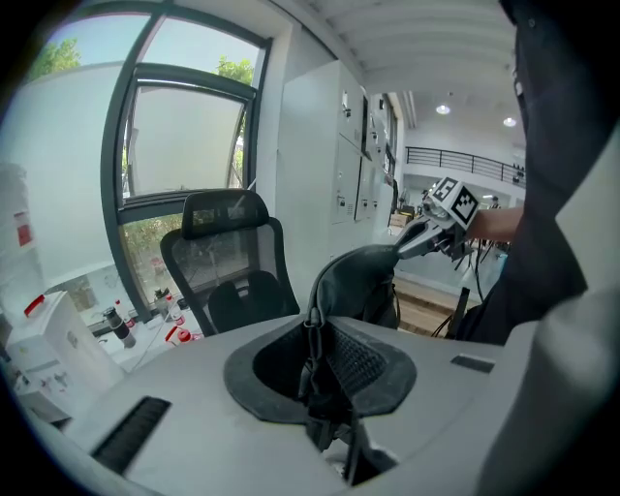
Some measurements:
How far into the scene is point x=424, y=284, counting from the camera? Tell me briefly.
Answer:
Point x=424, y=284 sits 1.67 meters from the camera.
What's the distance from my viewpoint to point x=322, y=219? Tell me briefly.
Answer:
Point x=322, y=219 sits 0.73 meters from the camera.
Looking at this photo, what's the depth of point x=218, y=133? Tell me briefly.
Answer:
From the lens, point x=218, y=133 is about 0.82 meters away.
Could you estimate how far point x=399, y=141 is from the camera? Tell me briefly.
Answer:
The distance from the camera to point x=399, y=141 is 4.80 meters.
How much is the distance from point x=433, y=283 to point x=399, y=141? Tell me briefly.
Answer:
The straight-line distance between point x=433, y=283 and point x=399, y=141 is 6.17 meters.
